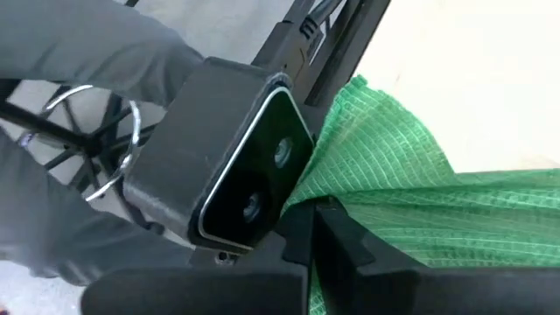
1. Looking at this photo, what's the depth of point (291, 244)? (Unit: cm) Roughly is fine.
7 cm
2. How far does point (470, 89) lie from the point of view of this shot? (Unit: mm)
176 mm
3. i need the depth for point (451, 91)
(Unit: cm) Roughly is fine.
18 cm
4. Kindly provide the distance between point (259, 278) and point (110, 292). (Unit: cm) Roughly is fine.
2 cm
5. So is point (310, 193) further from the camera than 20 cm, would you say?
no
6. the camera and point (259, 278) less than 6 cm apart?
yes
